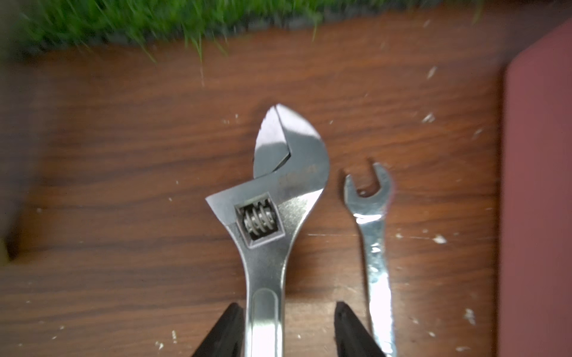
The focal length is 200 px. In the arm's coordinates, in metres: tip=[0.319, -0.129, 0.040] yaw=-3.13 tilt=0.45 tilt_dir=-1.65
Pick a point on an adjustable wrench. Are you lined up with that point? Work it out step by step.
Adjustable wrench: pixel (278, 192)
Spot straight below the gripper: (285, 285)
Error right in the image ≈ -0.003 m
Error up in the image ≈ 0.048 m
Image right, in the arm's axes = (cos(yaw), sin(yaw)) = (cos(-3.13), sin(-3.13)) = (-1.000, -0.012)
Image up, in the arm's axes = (-sin(yaw), cos(yaw)) = (0.012, -1.000)
Move = error right × image right + error up × image up = -0.003 × (-1.000, -0.012) + 0.048 × (0.012, -1.000) = (0.004, -0.048) m
Target = tip + move = (0.319, -0.129) + (0.004, -0.048) = (0.323, -0.177) m
Length of the move = √(0.004² + (-0.048)²) = 0.048 m
Lined up (within 0.02 m)? 0.048 ≥ 0.02, so no
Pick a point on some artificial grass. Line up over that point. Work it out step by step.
Artificial grass: pixel (123, 22)
Spot straight below the gripper: (285, 285)
Error right in the image ≈ -0.084 m
Error up in the image ≈ 0.131 m
Image right, in the arm's axes = (cos(yaw), sin(yaw)) = (cos(-3.13), sin(-3.13)) = (-1.000, -0.012)
Image up, in the arm's axes = (-sin(yaw), cos(yaw)) = (0.012, -1.000)
Move = error right × image right + error up × image up = -0.084 × (-1.000, -0.012) + 0.131 × (0.012, -1.000) = (0.086, -0.130) m
Target = tip + move = (0.319, -0.129) + (0.086, -0.130) = (0.405, -0.259) m
Length of the move = √(0.086² + (-0.130)²) = 0.156 m
Lined up already (within 0.02 m)? 0.156 ≥ 0.02, so no
